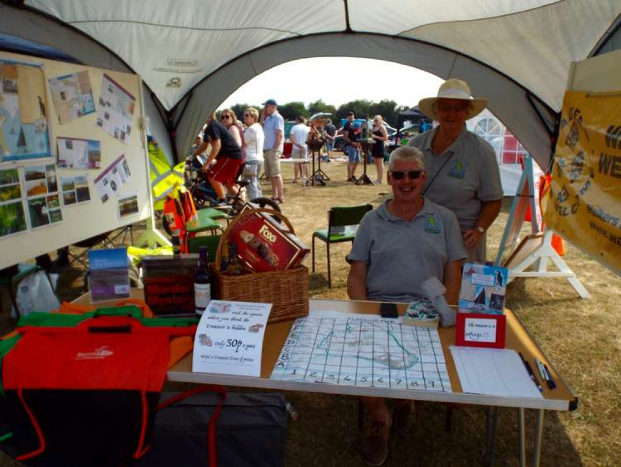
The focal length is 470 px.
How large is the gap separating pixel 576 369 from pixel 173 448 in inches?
102

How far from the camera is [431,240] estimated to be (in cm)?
217

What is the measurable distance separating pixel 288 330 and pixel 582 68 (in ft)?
7.67

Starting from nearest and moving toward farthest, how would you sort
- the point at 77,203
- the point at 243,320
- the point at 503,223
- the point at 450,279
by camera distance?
the point at 243,320
the point at 450,279
the point at 77,203
the point at 503,223

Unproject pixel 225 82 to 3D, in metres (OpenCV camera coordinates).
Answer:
(-0.85, -1.51, 4.69)

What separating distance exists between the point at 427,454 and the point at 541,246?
2.78m

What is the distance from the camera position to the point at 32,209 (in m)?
2.81

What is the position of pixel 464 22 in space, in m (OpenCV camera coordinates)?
(1.18, -1.61, 3.57)

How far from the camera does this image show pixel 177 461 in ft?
5.45

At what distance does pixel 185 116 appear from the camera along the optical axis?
16.3 feet

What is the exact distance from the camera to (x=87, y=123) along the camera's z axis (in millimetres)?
3297

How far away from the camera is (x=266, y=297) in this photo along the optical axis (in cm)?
172

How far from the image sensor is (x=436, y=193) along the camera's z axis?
266 centimetres

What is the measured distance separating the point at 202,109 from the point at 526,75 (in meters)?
3.09

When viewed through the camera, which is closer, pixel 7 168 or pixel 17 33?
pixel 7 168

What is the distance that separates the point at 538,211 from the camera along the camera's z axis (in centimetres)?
484

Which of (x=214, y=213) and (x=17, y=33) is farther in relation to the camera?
(x=214, y=213)

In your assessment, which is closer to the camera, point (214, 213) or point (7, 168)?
point (7, 168)

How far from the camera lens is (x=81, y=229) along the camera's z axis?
3307 mm

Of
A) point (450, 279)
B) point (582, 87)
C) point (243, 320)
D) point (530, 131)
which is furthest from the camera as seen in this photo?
point (530, 131)

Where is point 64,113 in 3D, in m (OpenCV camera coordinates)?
(-1.61, -0.79, 3.06)

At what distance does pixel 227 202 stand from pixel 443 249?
4.97 meters

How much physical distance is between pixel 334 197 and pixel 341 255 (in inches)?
167
